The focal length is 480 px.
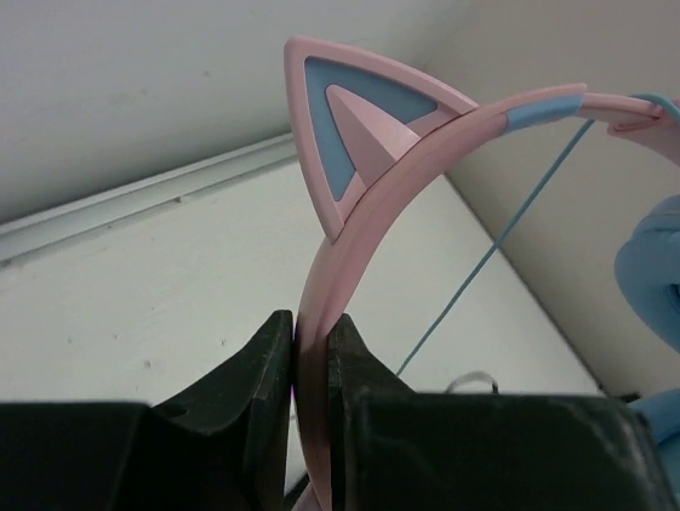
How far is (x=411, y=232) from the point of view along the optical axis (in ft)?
2.62

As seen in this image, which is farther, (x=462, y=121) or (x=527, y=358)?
(x=527, y=358)

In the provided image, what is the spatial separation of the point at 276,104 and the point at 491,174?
0.44 meters

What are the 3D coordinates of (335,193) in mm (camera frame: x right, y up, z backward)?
(-1, 17, -131)

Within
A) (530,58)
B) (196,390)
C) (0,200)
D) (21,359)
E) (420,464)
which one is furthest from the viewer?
(530,58)

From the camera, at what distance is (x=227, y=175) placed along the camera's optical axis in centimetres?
68.2

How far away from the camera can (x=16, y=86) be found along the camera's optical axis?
0.40 meters

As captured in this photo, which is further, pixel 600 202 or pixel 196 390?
pixel 600 202

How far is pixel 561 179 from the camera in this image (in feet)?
2.71

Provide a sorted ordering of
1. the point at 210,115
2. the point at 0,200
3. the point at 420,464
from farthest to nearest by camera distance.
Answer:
the point at 210,115
the point at 0,200
the point at 420,464

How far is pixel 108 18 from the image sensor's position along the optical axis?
0.40 m

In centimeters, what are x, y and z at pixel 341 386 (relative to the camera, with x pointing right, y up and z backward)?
(0.0, -2.4, -8.5)

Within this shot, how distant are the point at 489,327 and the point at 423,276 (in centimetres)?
14.4

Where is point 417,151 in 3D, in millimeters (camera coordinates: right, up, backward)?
(21, 28, -130)

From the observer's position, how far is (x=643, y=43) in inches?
26.39

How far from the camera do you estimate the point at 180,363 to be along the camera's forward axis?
1.719 ft

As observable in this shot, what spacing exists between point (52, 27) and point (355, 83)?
14.54 inches

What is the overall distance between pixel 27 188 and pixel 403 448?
603mm

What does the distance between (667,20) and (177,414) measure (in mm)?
808

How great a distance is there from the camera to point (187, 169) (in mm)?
656

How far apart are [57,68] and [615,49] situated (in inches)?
28.26

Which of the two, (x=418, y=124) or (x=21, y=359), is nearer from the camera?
(x=418, y=124)

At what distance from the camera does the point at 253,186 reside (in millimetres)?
683
